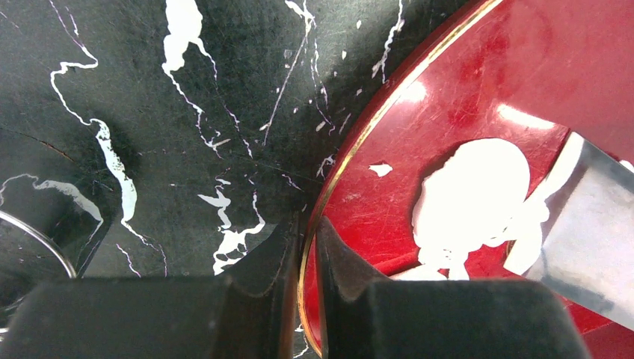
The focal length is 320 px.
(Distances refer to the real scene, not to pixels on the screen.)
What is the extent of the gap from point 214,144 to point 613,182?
0.186m

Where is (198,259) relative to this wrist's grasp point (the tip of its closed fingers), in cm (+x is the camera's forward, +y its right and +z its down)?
(1.1, -5.4, 2.1)

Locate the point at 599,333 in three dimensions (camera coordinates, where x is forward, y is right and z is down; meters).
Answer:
(0.221, 0.200, 0.105)

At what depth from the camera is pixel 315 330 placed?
6.62 inches

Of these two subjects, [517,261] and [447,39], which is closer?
[447,39]

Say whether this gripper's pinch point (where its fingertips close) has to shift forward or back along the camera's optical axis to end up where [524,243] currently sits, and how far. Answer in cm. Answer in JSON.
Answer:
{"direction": "forward", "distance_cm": 2.4}

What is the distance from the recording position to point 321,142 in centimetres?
13.0

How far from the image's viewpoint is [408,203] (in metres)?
0.150

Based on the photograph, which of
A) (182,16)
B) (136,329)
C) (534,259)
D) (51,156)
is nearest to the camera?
(136,329)

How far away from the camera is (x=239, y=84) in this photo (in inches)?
4.44

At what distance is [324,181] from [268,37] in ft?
0.205

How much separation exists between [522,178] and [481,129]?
3.7 cm

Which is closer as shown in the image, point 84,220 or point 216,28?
point 216,28

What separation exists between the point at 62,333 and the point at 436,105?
0.124 metres

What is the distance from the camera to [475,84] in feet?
0.391

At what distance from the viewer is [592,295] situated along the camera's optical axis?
20.5 cm

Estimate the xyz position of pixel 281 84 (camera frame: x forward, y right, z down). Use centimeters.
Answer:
(11.4, -1.1, -3.5)

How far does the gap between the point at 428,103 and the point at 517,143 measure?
4.8 cm

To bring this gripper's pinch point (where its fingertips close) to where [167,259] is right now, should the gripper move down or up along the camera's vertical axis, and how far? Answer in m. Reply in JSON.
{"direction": "down", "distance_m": 0.020}

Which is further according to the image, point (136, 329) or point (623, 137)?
point (623, 137)

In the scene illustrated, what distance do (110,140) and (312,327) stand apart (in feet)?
0.414

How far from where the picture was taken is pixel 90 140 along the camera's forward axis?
118 millimetres

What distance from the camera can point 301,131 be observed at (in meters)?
0.126

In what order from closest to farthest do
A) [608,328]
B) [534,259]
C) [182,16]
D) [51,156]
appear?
[182,16], [51,156], [534,259], [608,328]

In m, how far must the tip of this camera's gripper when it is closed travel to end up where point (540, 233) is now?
0.127

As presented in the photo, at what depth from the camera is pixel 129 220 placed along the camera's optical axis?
14.2cm

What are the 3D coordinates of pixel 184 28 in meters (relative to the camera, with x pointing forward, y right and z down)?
(0.101, -0.040, -0.048)
